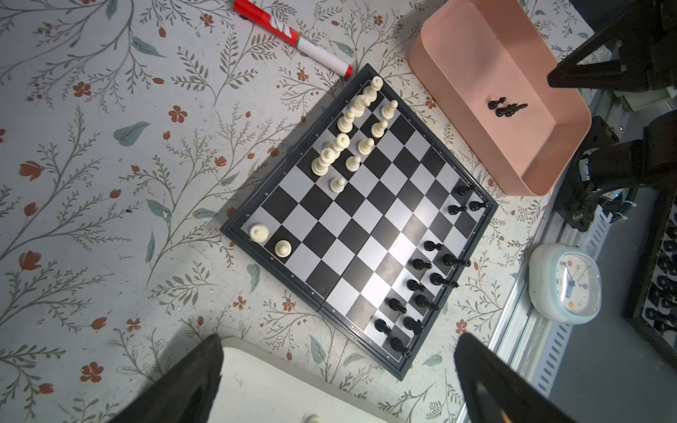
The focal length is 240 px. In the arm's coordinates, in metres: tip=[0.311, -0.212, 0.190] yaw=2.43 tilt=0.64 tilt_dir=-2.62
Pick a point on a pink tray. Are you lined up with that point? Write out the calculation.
Pink tray: at (480, 56)
Where the gripper would land if lowered vertically: (300, 285)
Offset right in the image ~ 0.272 m
Offset up in the image ~ 0.307 m
Image right, in the arm's axes = (cos(yaw), sin(yaw)) = (cos(2.43), sin(2.43)) = (-0.757, 0.653)
Image up, in the arm's axes = (-sin(yaw), cos(yaw)) = (-0.653, -0.757)
Move = offset right * image right + offset up * image up = 0.272 * (-0.757, 0.653) + 0.307 * (-0.653, -0.757) = (-0.406, -0.055) m
Target = tip + move = (0.311, -0.212) + (-0.406, -0.055) = (-0.095, -0.267) m
Distance to move = sqrt((-0.406)**2 + (-0.055)**2) = 0.410 m
Lined up (within 0.02 m)? 0.410 >= 0.02, so no
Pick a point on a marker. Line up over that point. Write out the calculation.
Marker: at (276, 27)
Where the gripper would land if lowered vertically: (300, 285)
Offset right in the image ~ -0.031 m
Offset up in the image ~ 0.269 m
Image right, in the arm's axes = (cos(yaw), sin(yaw)) = (cos(2.43), sin(2.43)) = (-0.757, 0.653)
Image up, in the arm's axes = (-sin(yaw), cos(yaw)) = (-0.653, -0.757)
Move = offset right * image right + offset up * image up = -0.031 * (-0.757, 0.653) + 0.269 * (-0.653, -0.757) = (-0.152, -0.224) m
Target = tip + move = (0.311, -0.212) + (-0.152, -0.224) = (0.159, -0.436) m
Distance to move = sqrt((-0.152)**2 + (-0.224)**2) = 0.271 m
Lined up already (within 0.02 m)? 0.271 >= 0.02, so no
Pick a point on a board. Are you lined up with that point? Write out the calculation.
Board: at (355, 234)
Where the gripper would land if lowered vertically: (300, 285)
Offset right in the image ~ 0.062 m
Offset up in the image ~ 0.049 m
Image right, in the arm's axes = (cos(yaw), sin(yaw)) = (cos(2.43), sin(2.43)) = (-0.757, 0.653)
Image up, in the arm's axes = (-sin(yaw), cos(yaw)) = (-0.653, -0.757)
Move = offset right * image right + offset up * image up = 0.062 * (-0.757, 0.653) + 0.049 * (-0.653, -0.757) = (-0.079, 0.003) m
Target = tip + move = (0.311, -0.212) + (-0.079, 0.003) = (0.232, -0.209) m
Distance to move = sqrt((-0.079)**2 + 0.003**2) = 0.079 m
Lined up (within 0.02 m)? 0.079 >= 0.02, so no
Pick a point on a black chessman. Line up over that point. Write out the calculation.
Black chessman: at (421, 301)
Where the gripper would land if lowered vertically: (300, 285)
Offset right in the image ~ 0.140 m
Offset up in the image ~ -0.023 m
Image right, in the arm's axes = (cos(yaw), sin(yaw)) = (cos(2.43), sin(2.43)) = (-0.757, 0.653)
Image up, in the arm's axes = (-sin(yaw), cos(yaw)) = (-0.653, -0.757)
Move = offset right * image right + offset up * image up = 0.140 * (-0.757, 0.653) + (-0.023) * (-0.653, -0.757) = (-0.091, 0.109) m
Target = tip + move = (0.311, -0.212) + (-0.091, 0.109) = (0.220, -0.103) m
Distance to move = sqrt((-0.091)**2 + 0.109**2) = 0.142 m
Lined up already (within 0.02 m)? 0.142 >= 0.02, so no
